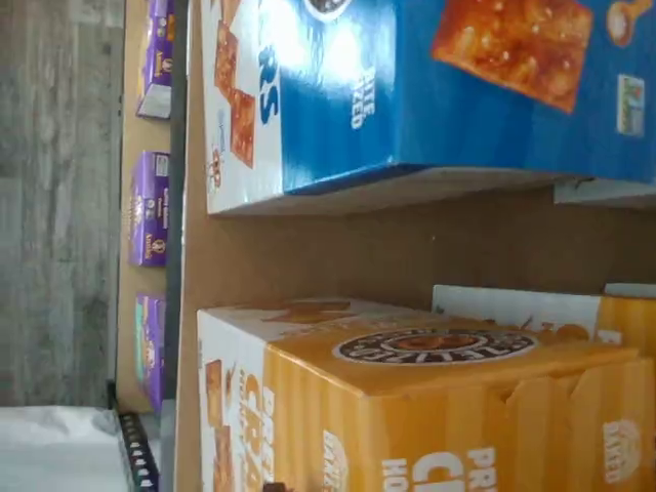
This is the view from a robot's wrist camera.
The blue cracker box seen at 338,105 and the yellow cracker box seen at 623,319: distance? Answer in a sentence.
The blue cracker box seen at 338,105 and the yellow cracker box seen at 623,319 sit about 0.148m from each other.

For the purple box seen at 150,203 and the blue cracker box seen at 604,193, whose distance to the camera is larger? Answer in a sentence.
Of the purple box seen at 150,203 and the blue cracker box seen at 604,193, the one with the larger depth is the purple box.

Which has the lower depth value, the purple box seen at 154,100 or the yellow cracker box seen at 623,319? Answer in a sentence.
Of the purple box seen at 154,100 and the yellow cracker box seen at 623,319, nearest the camera position is the yellow cracker box.

